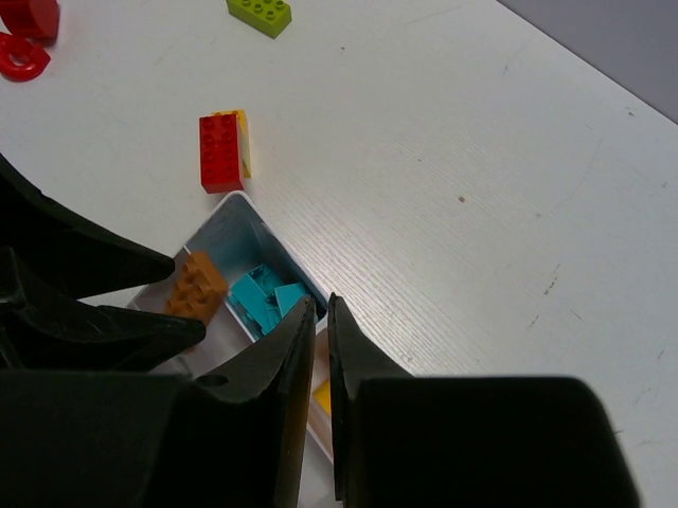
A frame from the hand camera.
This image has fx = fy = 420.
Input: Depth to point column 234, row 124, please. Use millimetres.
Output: ~348 mm
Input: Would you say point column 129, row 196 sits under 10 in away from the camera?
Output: nope
